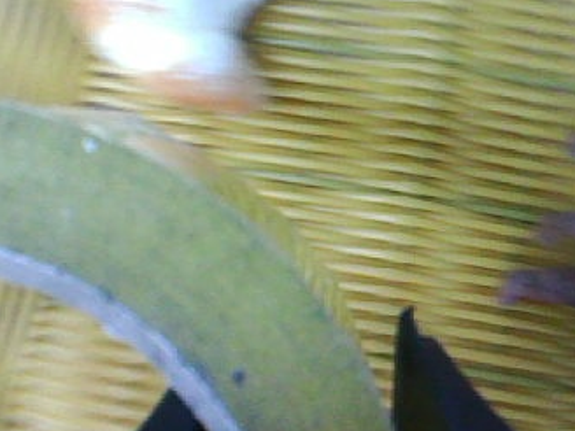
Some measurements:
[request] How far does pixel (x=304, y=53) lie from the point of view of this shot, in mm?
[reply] 272 mm.
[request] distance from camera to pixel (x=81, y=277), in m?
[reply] 0.09 m.
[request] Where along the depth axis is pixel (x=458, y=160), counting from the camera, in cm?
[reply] 27 cm.
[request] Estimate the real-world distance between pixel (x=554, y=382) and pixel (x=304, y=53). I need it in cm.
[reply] 13 cm.
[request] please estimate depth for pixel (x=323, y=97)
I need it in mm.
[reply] 269 mm.
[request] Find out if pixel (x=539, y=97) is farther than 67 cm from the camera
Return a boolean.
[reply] False
